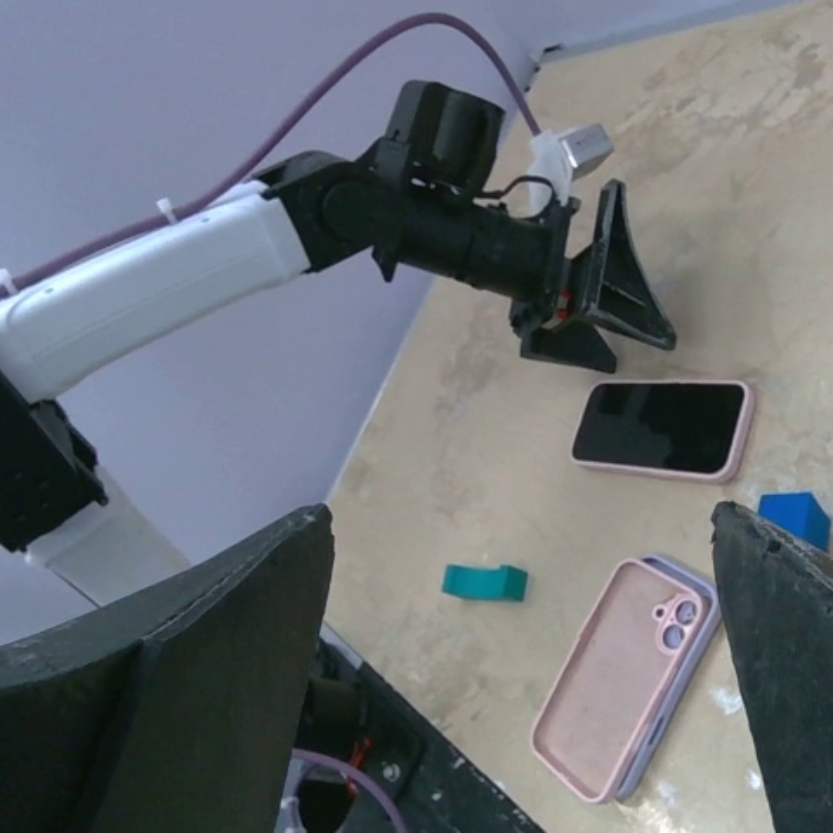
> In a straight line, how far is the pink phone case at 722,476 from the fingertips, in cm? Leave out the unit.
39.4
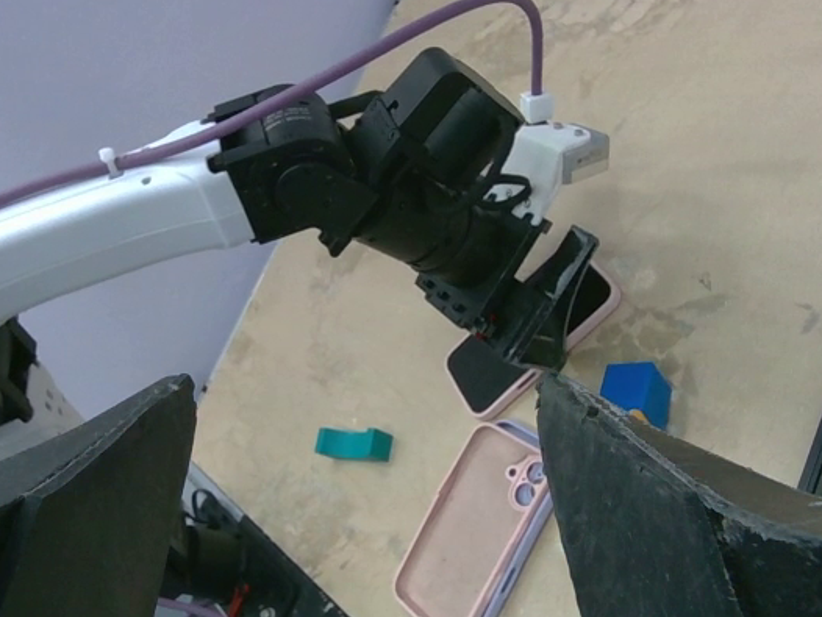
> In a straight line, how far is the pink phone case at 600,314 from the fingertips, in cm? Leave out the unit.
39.6
